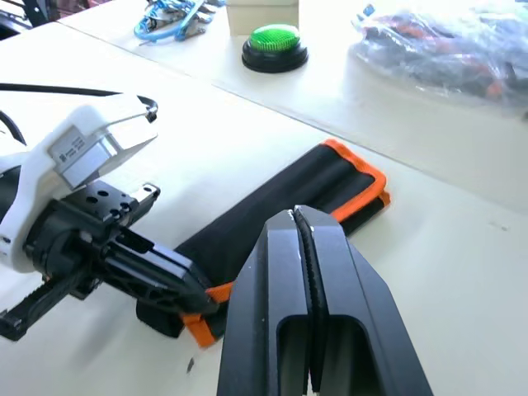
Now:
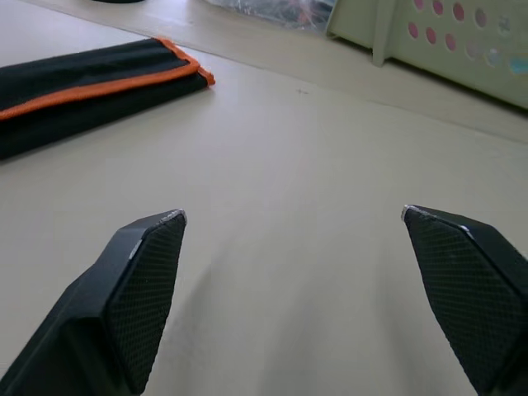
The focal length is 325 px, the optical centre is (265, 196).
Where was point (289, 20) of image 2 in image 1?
[475, 94]
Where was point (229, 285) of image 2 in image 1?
out of view
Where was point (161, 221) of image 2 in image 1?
on the gripper
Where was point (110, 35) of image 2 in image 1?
[277, 128]
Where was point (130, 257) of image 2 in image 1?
on the gripper
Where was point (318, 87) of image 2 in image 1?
[519, 217]
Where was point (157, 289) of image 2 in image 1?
on the gripper
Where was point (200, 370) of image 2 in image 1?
out of view
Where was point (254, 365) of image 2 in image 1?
out of view
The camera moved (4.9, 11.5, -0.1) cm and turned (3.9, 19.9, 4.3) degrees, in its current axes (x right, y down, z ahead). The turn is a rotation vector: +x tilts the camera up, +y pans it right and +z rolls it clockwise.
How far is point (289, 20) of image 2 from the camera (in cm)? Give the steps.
Same point in image 1: (475, 94)
Lens distortion: small
Without the rotation = (475, 94) rotated by (-3.9, -19.9, -4.3) degrees = (332, 121)
Shift in y = 121 - 20 = 101 px
Pixels from centre = 121 - 196 = -75 px
Depth = (focal length * move down - pixels from centre * move ahead) / shift = (325 * 11.5 - (-75) * (-0.1)) / 101 = (3737.5 - 7.5) / 101 = 3730 / 101 = 36.9 cm
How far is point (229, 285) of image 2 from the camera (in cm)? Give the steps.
Same point in image 1: out of view, so can't triangulate
Depth: about 13.3 cm
